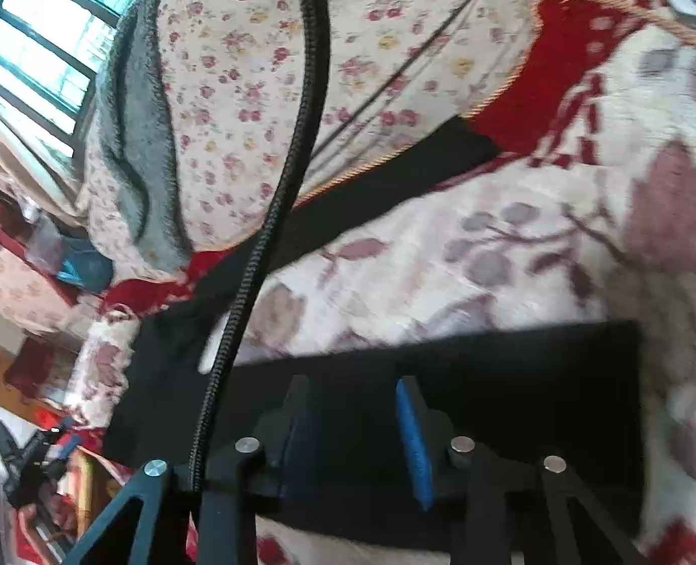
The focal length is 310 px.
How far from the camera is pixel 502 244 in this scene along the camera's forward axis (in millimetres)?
185

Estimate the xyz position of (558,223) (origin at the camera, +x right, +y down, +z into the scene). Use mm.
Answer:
(142, -43, 173)

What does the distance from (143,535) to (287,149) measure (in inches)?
18.07

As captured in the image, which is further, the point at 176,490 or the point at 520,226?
the point at 520,226

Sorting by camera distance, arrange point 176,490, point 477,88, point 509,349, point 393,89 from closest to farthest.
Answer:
point 176,490
point 509,349
point 477,88
point 393,89

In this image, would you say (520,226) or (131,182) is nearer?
(520,226)

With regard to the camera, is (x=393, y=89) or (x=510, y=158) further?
(x=393, y=89)

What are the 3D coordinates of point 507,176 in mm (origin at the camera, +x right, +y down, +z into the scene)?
(135, -93, 229)

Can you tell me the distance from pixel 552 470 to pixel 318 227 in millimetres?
323

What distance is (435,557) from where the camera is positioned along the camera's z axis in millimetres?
100

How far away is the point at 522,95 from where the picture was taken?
24.9 centimetres

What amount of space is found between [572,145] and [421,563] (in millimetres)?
313

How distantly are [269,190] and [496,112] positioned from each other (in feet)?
1.14

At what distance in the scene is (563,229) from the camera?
6.63 inches

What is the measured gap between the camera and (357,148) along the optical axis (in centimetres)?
38.9

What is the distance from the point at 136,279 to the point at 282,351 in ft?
2.51

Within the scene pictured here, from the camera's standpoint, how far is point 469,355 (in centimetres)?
15.1

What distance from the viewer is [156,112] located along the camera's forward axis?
0.46 metres

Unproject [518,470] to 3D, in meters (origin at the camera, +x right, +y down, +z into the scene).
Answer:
(0.044, 0.047, 0.060)

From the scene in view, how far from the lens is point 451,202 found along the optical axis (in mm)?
242

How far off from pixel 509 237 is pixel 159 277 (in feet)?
2.77

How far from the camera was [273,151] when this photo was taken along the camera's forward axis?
1.418 ft

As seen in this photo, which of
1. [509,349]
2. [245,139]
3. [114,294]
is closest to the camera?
[509,349]
